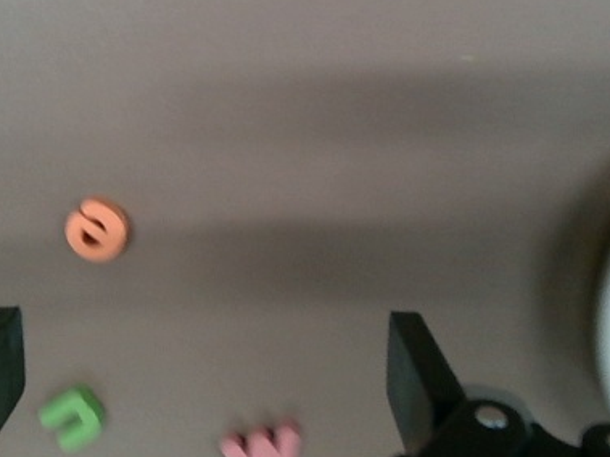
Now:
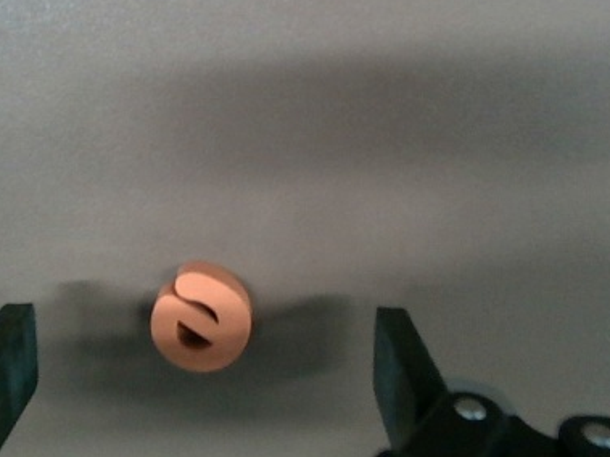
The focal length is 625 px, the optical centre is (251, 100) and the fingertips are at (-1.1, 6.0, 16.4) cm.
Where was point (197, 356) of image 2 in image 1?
[91, 250]
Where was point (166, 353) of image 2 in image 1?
[73, 246]
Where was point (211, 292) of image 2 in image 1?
[102, 213]
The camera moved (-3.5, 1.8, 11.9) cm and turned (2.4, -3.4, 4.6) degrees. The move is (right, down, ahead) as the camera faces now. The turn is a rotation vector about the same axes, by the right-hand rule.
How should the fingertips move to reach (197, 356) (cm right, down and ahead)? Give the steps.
Match in image 1: (91, 250)
Lens distortion: small
With the camera's turn undone = (91, 250) rotated by (-2.4, 3.4, -4.6) degrees = (142, 287)
Parallax in y = 287 - 356 = -69 px
Pixels from centre = 287 - 100 = 187 px
Depth = (focal length × move down - pixels from centre × move ahead) / parallax = (625 × 1.8 - 187 × 11.9) / (-69) = (1125 - 2225.3) / (-69) = -1100.3 / (-69) = 15.9 cm
Right of the camera = (x - centre x) × depth / focal length = (197 - 251) × 15.9 / 625 = -1.4 cm
Down from the camera = (y - centre y) × depth / focal length = (356 - 100) × 15.9 / 625 = 6.5 cm
Offset = (right, down, depth) - fingertips = (-1.4, 6.5, 15.9) - (-1.1, 6.0, 16.4) = (-0.3, 0.5, -0.5) cm
Is that point where the fingertips would close? yes
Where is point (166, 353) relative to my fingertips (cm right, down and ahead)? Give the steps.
Match in image 1: (73, 246)
Lens distortion: small
With the camera's turn undone = (73, 246) rotated by (-2.4, 3.4, -4.6) degrees = (124, 284)
Parallax in y = 284 - 353 = -69 px
Pixels from centre = 284 - 100 = 184 px
Depth = (focal length × move down - pixels from centre × move ahead) / parallax = (625 × 1.8 - 184 × 11.9) / (-69) = (1125 - 2189.6) / (-69) = -1064.6 / (-69) = 15.4 cm
Right of the camera = (x - centre x) × depth / focal length = (166 - 251) × 15.4 / 625 = -2.1 cm
Down from the camera = (y - centre y) × depth / focal length = (353 - 100) × 15.4 / 625 = 6.2 cm
Offset = (right, down, depth) - fingertips = (-2.1, 6.2, 15.4) - (-1.1, 6.0, 16.4) = (-1.0, 0.2, -1.0) cm
Is that point where the fingertips would close? yes
